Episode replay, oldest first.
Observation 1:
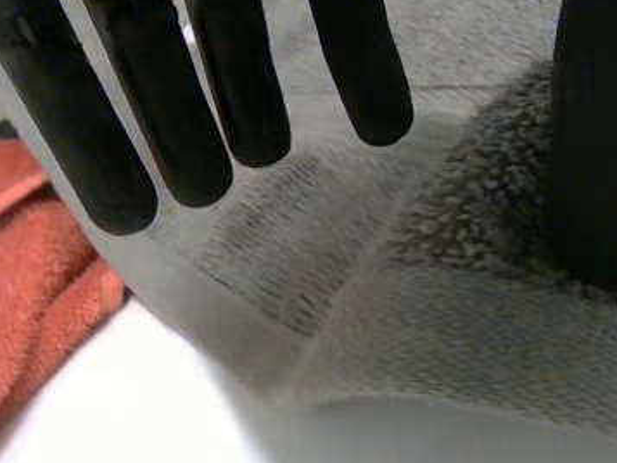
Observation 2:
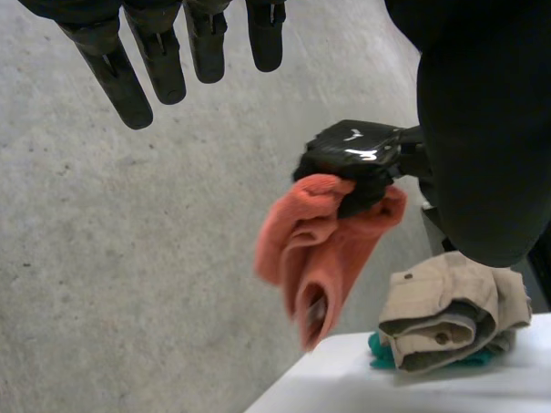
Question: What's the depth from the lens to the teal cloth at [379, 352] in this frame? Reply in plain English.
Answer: The teal cloth at [379, 352] lies at roughly 67.6 centimeters from the camera.

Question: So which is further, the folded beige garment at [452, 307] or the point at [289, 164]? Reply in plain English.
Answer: Of the two, the folded beige garment at [452, 307] and the point at [289, 164], the farther is the point at [289, 164].

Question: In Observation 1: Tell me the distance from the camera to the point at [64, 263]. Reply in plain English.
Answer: The camera is separated from the point at [64, 263] by 25.9 centimeters.

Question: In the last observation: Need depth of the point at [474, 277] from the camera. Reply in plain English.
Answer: The point at [474, 277] sits 55.0 centimeters from the camera.

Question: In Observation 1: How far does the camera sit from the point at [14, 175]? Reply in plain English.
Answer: The point at [14, 175] lies at roughly 28.1 centimeters from the camera.

